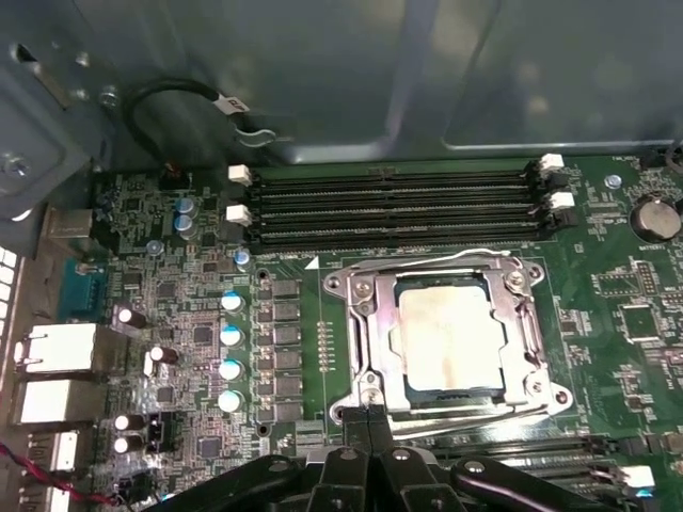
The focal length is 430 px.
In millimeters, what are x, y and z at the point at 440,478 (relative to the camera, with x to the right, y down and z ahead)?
(26, 57, 110)

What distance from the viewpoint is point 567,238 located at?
0.670ft

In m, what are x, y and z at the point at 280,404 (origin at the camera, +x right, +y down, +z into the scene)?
(-0.024, 0.058, 0.169)

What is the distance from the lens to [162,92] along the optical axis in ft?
0.52

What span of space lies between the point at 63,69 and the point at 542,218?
0.20 m

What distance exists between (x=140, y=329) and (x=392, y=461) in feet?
0.42

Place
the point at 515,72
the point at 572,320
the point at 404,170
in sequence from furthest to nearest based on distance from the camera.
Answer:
1. the point at 404,170
2. the point at 572,320
3. the point at 515,72

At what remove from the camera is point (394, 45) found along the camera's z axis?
150 millimetres

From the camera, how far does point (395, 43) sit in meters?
0.15

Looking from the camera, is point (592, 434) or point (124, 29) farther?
point (592, 434)

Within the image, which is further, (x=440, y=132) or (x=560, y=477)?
(x=440, y=132)

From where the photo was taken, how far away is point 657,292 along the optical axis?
0.646 feet

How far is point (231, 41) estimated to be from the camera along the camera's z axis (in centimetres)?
14.5

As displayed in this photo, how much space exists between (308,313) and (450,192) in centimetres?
9.0

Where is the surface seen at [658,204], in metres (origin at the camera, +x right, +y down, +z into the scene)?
(0.157, -0.028, 0.206)

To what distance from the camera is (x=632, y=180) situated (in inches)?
8.52

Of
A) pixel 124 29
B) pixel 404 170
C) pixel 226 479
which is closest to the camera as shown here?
pixel 226 479

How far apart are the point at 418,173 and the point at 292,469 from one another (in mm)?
154

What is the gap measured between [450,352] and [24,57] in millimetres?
177

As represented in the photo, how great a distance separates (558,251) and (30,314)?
8.92 inches

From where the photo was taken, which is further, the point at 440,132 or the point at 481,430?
the point at 440,132

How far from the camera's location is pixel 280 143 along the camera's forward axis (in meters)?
0.20

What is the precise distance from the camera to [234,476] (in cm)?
9.5
